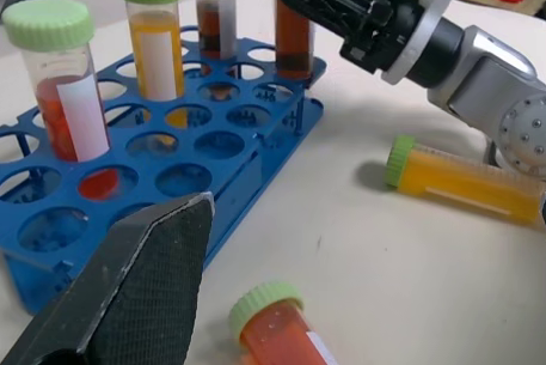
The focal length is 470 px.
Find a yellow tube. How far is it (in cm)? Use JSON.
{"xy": [423, 171], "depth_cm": 30.6}
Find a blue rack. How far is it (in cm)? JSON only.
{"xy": [247, 117], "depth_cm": 29.9}
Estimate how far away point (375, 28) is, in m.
0.29
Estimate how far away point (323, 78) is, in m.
0.43
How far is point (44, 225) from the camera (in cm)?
21.8
